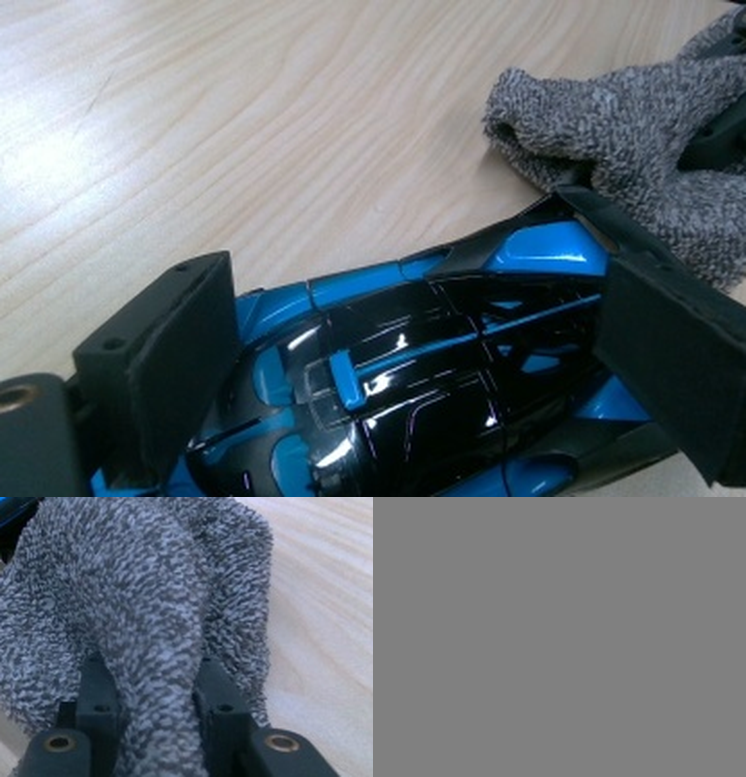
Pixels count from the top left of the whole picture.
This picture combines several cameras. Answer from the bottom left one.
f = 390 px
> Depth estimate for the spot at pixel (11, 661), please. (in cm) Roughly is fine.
9 centimetres.
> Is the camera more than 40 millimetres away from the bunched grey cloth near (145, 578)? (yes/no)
Yes.
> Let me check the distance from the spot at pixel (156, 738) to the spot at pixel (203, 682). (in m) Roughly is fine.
0.02 metres.
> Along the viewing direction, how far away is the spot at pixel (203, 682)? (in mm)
82 millimetres.
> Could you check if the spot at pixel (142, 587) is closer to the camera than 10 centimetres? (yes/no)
Yes.
